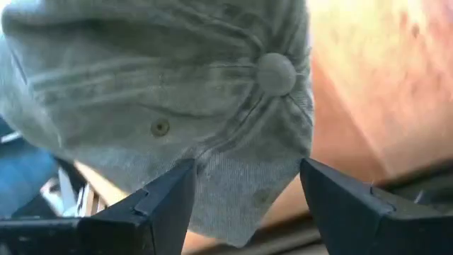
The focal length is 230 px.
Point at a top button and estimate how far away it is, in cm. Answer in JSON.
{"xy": [276, 73], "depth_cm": 9.6}
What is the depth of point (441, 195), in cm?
11.3
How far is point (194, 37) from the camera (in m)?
0.096
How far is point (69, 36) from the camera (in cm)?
10.2
